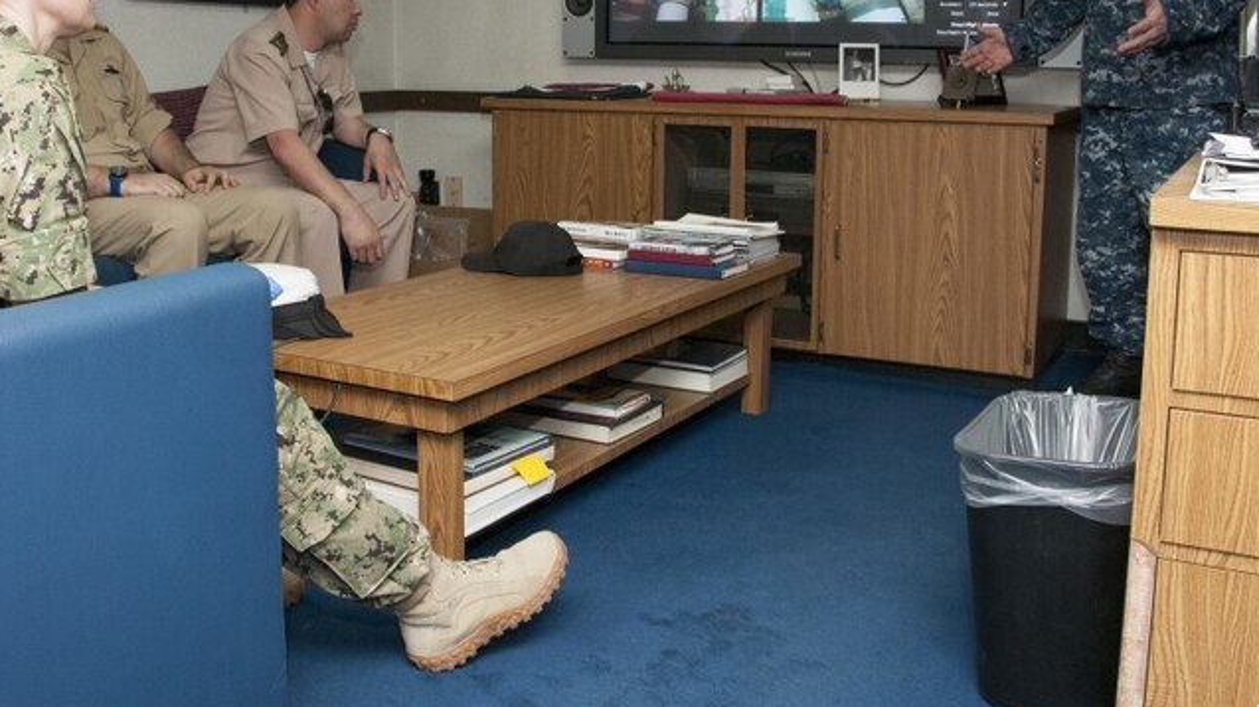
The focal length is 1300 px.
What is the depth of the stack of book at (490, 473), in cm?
237.3
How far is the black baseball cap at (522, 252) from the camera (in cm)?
307.8
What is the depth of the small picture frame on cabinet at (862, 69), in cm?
419.9
